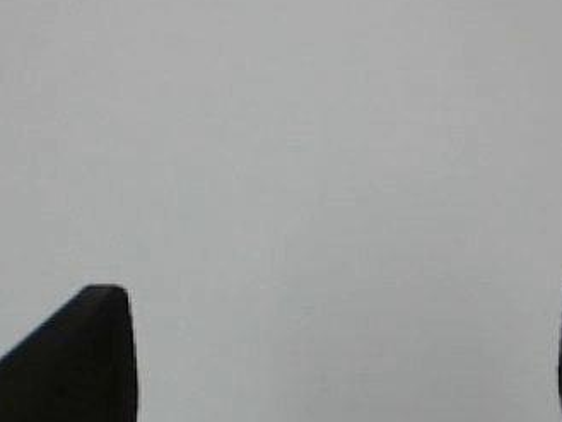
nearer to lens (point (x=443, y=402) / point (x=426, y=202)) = point (x=443, y=402)
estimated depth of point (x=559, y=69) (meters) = 0.499
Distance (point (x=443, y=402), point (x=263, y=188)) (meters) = 0.146
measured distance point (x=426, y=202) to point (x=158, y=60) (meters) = 0.190
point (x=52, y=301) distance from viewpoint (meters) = 0.425
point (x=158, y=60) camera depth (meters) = 0.518
